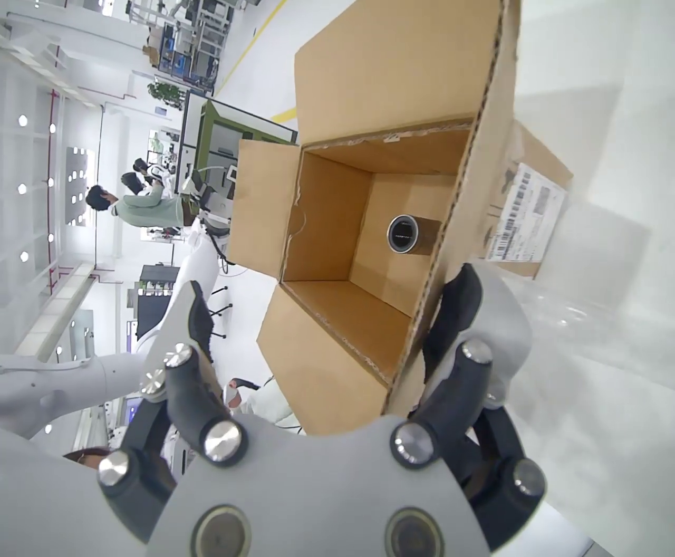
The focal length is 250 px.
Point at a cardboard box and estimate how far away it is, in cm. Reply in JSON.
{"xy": [517, 192], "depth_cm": 17.6}
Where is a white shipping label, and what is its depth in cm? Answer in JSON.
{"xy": [533, 205], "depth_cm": 19.9}
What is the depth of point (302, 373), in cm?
34.0
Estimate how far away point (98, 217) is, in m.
5.720
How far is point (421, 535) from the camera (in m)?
0.043
